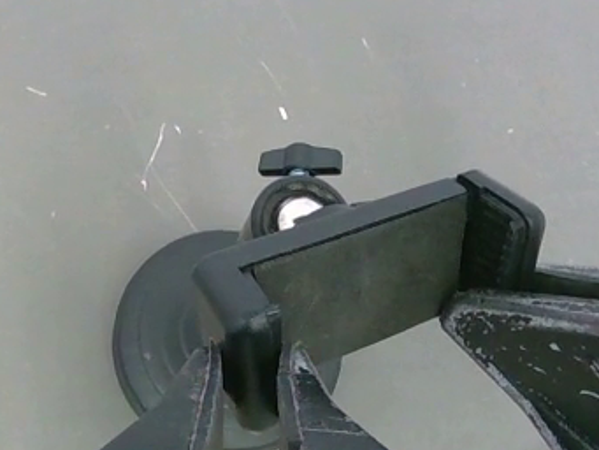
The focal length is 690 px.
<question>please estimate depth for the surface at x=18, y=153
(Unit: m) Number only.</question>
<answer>0.349</answer>
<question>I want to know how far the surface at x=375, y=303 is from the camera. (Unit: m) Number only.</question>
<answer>0.159</answer>
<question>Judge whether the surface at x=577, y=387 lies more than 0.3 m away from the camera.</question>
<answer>No</answer>
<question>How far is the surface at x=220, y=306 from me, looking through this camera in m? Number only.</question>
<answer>0.131</answer>
